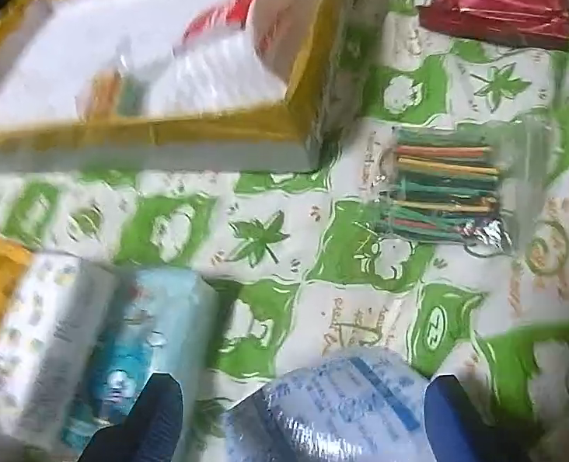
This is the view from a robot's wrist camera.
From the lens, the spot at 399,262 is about 170 mm away.
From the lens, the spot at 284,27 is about 196 mm away.
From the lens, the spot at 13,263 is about 205 mm away.
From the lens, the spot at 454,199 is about 164 mm away.
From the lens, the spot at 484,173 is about 166 mm away.
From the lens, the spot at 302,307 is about 170 mm away.
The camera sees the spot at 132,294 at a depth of 178 mm.
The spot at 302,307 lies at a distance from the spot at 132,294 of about 66 mm.
